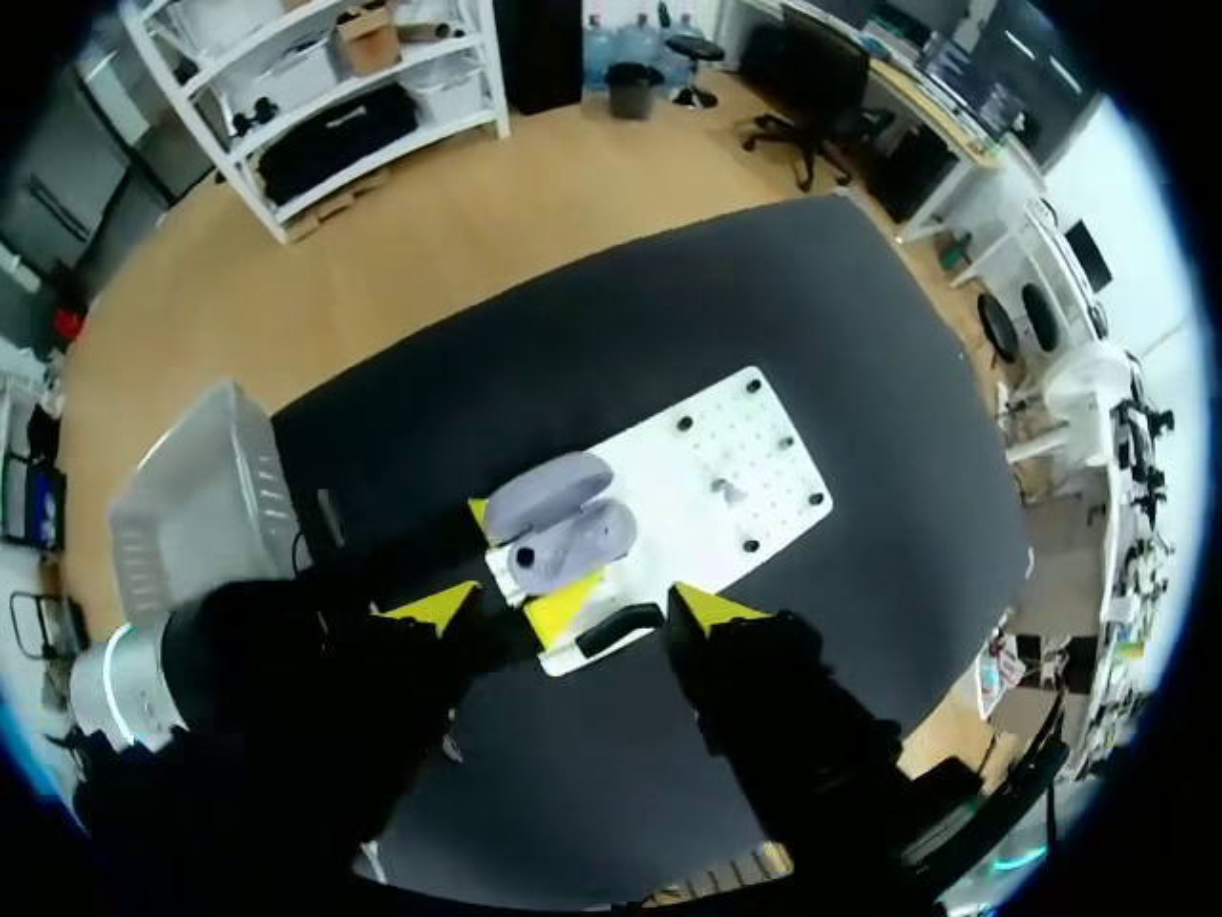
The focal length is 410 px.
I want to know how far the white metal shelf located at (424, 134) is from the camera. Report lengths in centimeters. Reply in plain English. The image puts the white metal shelf located at (424, 134) at a depth of 124.6cm.
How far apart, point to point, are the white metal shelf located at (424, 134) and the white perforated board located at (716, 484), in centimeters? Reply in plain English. A straight line from the white metal shelf located at (424, 134) to the white perforated board located at (716, 484) would be 183.0cm long.
